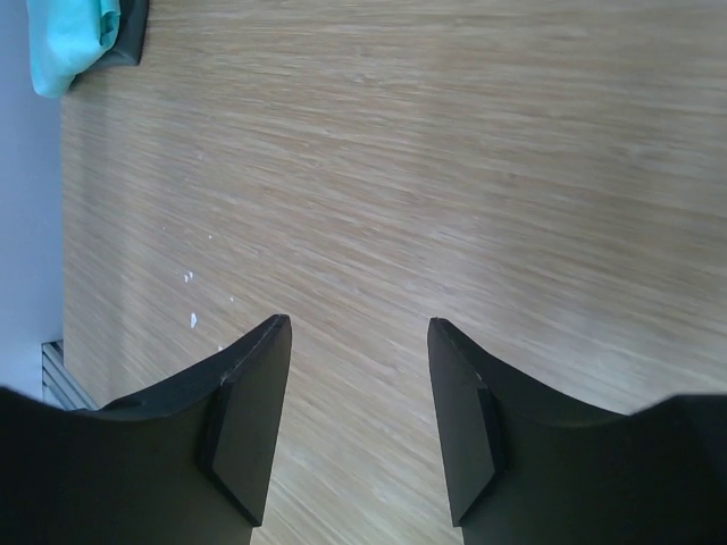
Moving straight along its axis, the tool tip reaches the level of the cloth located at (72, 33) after 13.5 in.
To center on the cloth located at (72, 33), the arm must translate left.
